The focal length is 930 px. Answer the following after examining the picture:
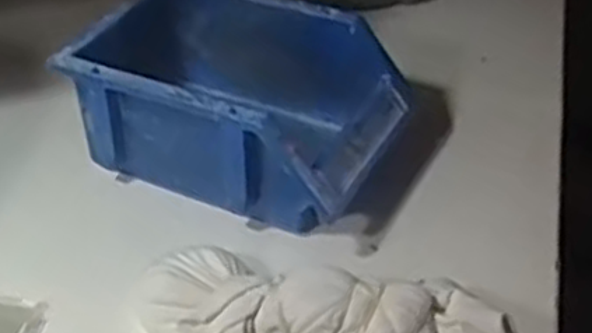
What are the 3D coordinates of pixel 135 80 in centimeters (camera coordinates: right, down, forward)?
(-8.6, -4.6, 49.7)

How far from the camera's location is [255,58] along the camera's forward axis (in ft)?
1.933

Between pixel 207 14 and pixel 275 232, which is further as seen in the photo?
pixel 207 14

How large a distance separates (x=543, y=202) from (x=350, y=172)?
117 millimetres

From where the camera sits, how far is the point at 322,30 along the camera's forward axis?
1.815 feet

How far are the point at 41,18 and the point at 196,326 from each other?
14.15 inches

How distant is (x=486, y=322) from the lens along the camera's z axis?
42.1cm

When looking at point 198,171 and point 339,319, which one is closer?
point 339,319

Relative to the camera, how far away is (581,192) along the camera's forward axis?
118.6cm

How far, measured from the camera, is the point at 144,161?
21.44 inches

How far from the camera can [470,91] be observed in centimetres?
63.9

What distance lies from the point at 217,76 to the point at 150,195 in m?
0.113

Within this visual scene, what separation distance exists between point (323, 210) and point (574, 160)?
2.839ft

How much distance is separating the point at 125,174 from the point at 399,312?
214 millimetres

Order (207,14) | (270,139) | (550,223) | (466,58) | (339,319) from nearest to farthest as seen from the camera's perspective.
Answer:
(339,319) → (270,139) → (550,223) → (207,14) → (466,58)

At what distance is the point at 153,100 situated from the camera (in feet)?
1.618

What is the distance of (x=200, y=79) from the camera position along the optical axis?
632 mm

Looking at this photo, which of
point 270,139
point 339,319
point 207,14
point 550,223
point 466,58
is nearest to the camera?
point 339,319

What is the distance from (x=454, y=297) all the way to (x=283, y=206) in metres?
0.116

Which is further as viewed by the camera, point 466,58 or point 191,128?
point 466,58

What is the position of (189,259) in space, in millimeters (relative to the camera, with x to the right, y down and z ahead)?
(-55, 48, 474)

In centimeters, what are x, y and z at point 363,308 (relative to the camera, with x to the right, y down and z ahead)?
(3.0, 6.4, 42.3)

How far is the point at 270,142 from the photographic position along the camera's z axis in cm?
47.7
